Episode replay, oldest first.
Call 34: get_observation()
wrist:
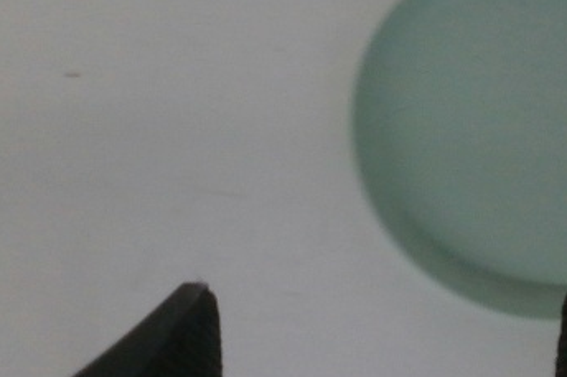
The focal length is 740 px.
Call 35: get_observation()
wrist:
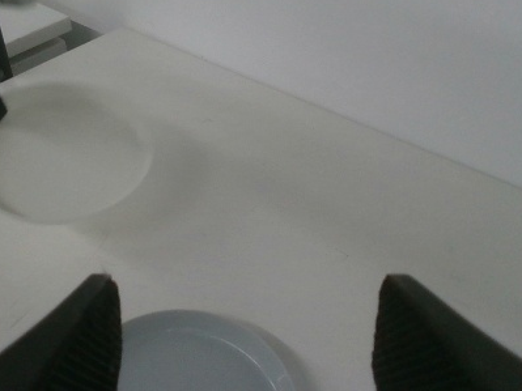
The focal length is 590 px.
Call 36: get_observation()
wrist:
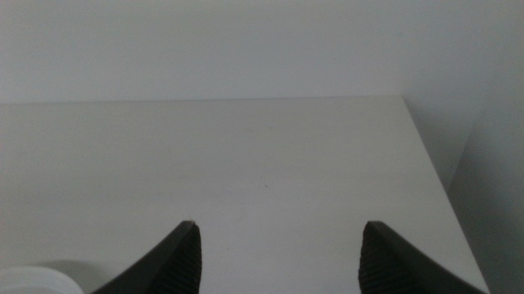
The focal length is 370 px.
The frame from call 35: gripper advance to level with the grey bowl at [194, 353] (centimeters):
30.6
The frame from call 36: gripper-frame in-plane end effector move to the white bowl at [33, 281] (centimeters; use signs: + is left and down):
25.0, 19.9
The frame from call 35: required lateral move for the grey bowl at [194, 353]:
left
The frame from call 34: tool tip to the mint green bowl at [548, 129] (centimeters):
27.2
